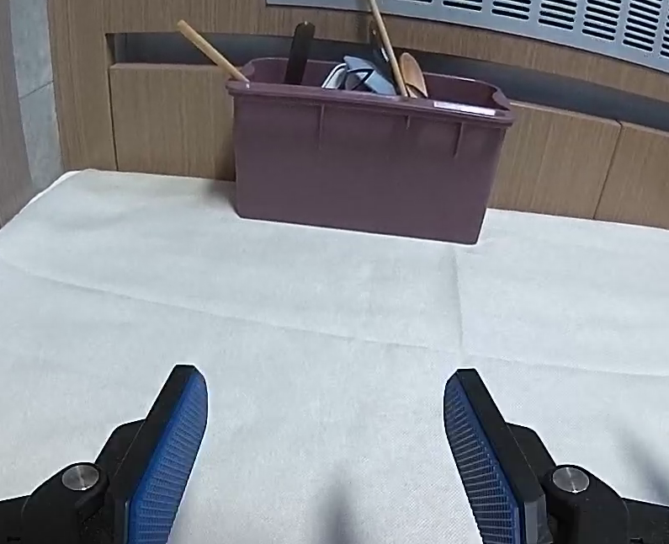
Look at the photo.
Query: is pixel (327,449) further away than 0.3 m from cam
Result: nope
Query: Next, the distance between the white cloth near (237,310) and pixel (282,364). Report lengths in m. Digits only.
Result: 0.048
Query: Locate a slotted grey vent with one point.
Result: (557,7)
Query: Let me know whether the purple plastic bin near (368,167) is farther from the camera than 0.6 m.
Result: nope
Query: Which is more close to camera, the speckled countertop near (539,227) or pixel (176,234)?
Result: not visible
